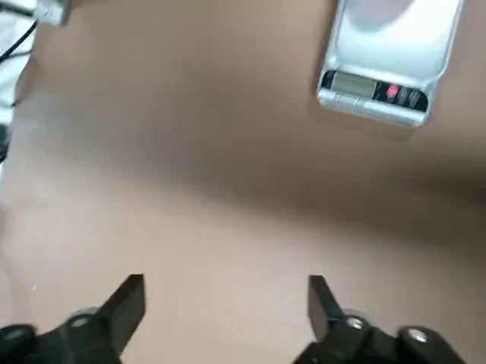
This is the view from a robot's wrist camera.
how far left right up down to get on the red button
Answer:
19.9 cm right and 14.8 cm up.
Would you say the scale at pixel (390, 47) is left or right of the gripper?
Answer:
Right.
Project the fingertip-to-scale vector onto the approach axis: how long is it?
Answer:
24.1 cm.
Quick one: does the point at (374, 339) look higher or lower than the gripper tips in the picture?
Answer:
Lower.
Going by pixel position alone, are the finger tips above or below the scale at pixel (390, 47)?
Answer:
Below.
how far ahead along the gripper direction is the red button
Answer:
25.0 cm.
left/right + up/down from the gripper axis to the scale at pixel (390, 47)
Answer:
18.8 cm right and 19.7 cm up.
